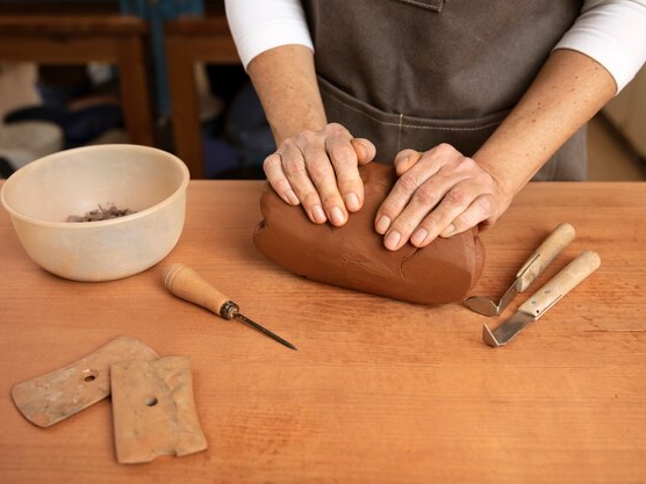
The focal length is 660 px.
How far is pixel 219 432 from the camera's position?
0.70 metres

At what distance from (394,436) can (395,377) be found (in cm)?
9

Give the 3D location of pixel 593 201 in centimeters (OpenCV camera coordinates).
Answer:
(46, -7, 115)

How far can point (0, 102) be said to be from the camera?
402 cm

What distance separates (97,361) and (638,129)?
3269mm

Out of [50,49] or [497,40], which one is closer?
[497,40]

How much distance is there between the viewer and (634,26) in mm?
1073

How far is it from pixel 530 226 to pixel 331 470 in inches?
22.6

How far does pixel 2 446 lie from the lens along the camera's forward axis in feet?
2.25

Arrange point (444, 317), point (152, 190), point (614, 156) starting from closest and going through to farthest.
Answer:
point (444, 317) < point (152, 190) < point (614, 156)

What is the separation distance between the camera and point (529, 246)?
3.34 feet

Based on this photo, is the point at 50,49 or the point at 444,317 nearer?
the point at 444,317

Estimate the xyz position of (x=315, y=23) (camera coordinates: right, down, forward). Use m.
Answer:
(-0.01, -0.41, 1.23)

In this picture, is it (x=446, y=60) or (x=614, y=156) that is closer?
(x=446, y=60)

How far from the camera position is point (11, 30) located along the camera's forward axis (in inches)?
95.5

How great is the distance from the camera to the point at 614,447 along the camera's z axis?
701mm

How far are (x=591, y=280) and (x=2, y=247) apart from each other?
874 millimetres

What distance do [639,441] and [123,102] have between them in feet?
7.63

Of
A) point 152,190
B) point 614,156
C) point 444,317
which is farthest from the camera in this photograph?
point 614,156

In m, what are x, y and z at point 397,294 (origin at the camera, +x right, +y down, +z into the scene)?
(0.10, 0.07, 0.89)

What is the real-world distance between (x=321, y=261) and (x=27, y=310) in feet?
1.31

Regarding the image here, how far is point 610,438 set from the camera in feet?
2.33

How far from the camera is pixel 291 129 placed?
109 centimetres
